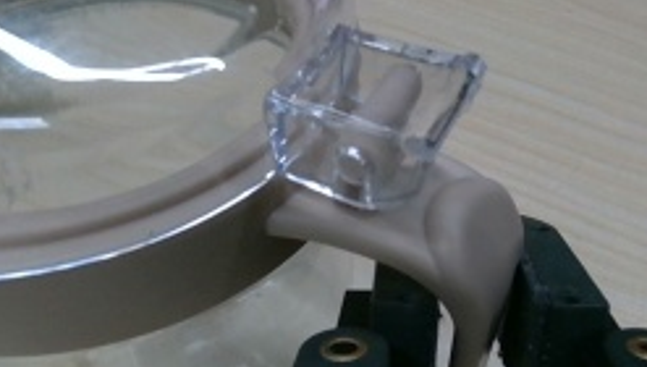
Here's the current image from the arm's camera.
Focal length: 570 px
which one is more distant the spot at 501,205 or the spot at 590,129
the spot at 590,129

What's the distance to the spot at 548,166 from the camera position (cm)?
approx. 19.3 centimeters

Taking depth into account, what's the distance between the spot at 590,129 and the spot at 509,313 (cm)?
approx. 14.5 centimeters

